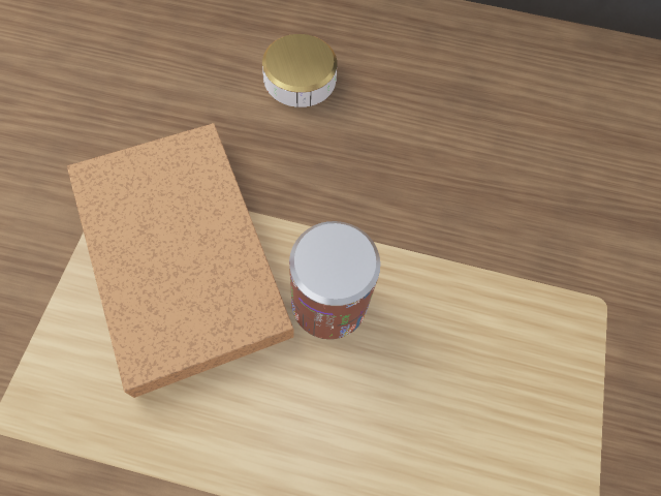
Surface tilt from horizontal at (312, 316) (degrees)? 90 degrees
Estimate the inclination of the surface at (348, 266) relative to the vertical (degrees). 90 degrees
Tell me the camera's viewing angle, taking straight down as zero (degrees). 24 degrees
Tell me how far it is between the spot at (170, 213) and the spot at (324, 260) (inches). 7 inches
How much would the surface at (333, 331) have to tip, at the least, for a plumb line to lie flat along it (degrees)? 0 degrees
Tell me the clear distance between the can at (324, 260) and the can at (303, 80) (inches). 8 inches
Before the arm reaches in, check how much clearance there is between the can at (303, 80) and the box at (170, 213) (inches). 3 inches
